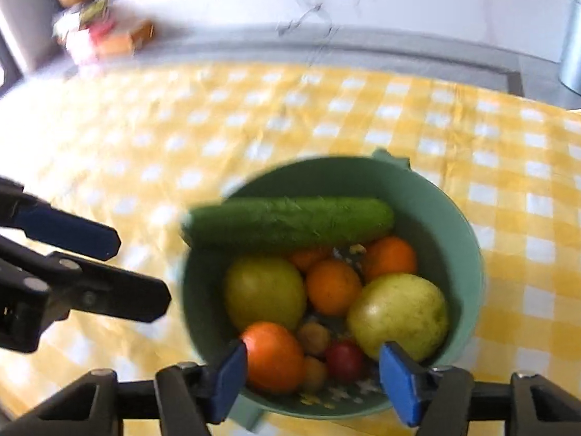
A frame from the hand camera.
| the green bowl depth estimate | 9.5 inches. |
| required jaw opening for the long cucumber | 1.4 inches. |
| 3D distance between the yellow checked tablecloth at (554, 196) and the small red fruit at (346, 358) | 11.0 inches. |
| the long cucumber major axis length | 6.0 inches. |
